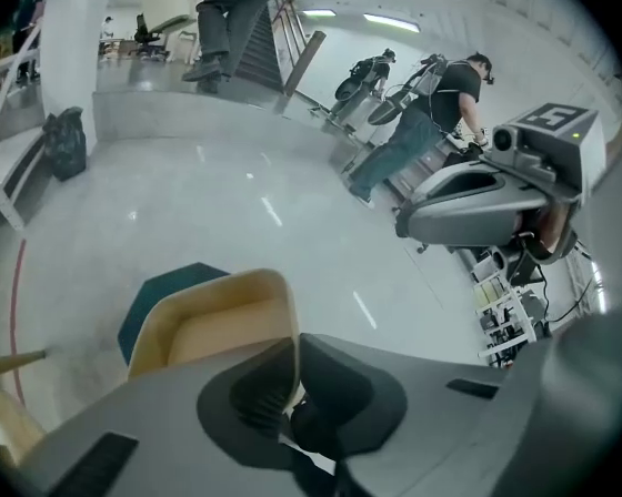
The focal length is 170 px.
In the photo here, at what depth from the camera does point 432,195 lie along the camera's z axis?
0.365 ft

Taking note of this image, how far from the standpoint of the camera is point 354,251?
1025 millimetres

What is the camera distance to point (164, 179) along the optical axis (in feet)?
1.944

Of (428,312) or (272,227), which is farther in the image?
(428,312)

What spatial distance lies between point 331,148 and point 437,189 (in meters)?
1.860

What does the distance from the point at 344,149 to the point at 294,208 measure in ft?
4.320

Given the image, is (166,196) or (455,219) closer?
(455,219)

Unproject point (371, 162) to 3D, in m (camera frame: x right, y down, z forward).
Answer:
(0.563, -0.791, 1.409)

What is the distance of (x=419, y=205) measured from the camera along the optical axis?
4.16 inches

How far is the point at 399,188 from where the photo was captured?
2592 mm

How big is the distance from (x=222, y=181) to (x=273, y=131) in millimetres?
722

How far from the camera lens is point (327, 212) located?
1124mm

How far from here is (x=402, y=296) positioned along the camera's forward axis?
40.22 inches

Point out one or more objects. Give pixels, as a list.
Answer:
- rack (508, 320)
- black bag (64, 143)
- container (211, 322)

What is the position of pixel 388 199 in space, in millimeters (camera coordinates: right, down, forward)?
(1110, -707, 2254)

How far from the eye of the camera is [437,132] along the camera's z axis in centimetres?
100.3

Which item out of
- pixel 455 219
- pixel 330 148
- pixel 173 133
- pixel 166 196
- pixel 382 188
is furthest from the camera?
pixel 382 188

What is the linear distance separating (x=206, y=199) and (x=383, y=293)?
3.494ft
